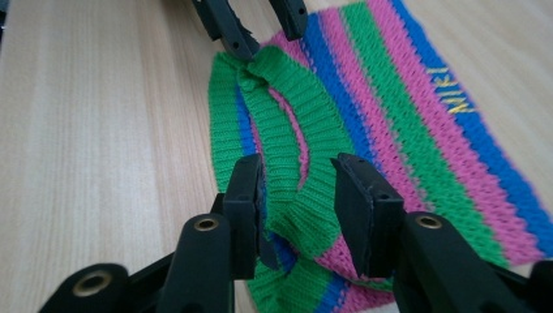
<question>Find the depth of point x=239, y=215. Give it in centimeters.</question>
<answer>~7 centimeters</answer>
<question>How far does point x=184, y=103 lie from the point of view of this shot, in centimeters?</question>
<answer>~17 centimeters</answer>
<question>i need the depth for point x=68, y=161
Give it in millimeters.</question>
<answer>~147 millimeters</answer>
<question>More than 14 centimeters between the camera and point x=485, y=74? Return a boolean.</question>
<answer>True</answer>
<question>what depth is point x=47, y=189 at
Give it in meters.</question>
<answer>~0.14 meters</answer>
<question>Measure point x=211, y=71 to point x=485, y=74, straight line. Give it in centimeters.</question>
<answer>~19 centimeters</answer>
